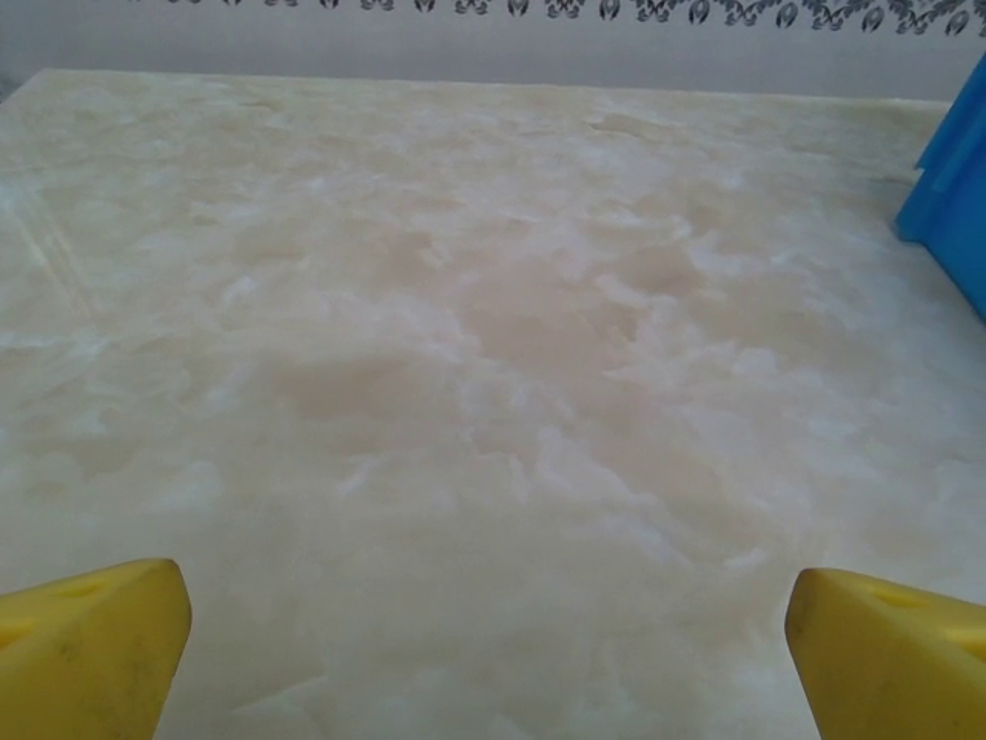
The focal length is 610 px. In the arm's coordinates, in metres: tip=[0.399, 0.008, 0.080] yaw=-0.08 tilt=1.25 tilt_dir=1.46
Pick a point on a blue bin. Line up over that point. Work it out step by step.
Blue bin: pixel (943, 216)
Spot straight below the gripper: (464, 727)
Gap right in the picture ≈ 0.217 m
Gap up in the picture ≈ 0.210 m
Picture right, in the arm's axes = (cos(yaw), sin(yaw)) = (cos(-0.08), sin(-0.08)) = (0.997, -0.080)
Picture up, in the arm's axes = (-sin(yaw), cos(yaw)) = (0.080, 0.997)
Move = gap right × picture right + gap up × picture up = 0.217 × (0.997, -0.080) + 0.210 × (0.080, 0.997) = (0.233, 0.192) m
New position = tip + move = (0.399, 0.008) + (0.233, 0.192) = (0.632, 0.200) m
Length of the move = √(0.233² + 0.192²) = 0.302 m
Lined up to begin with (within 0.02 m)? 0.302 ≥ 0.02, so no
